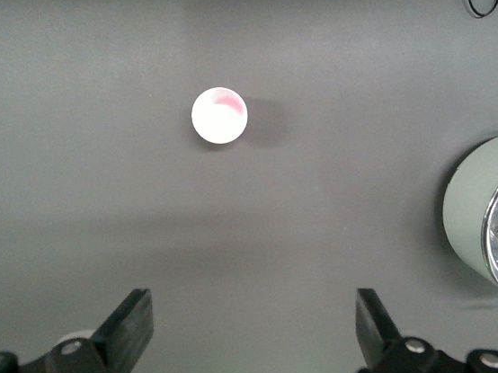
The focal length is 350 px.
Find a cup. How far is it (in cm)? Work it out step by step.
Position in the image: (220, 116)
Opposite edges: (219, 87), (219, 144)
Span in pixels = 144 - 87 = 57 px
Physical span ≈ 8.5 cm
Distance from the camera = focal length * physical span / span in pixels = 350 * 8.5 / 57 = 52.2 cm
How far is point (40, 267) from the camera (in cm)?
60.5
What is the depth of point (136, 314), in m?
0.134
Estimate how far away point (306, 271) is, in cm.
61.0
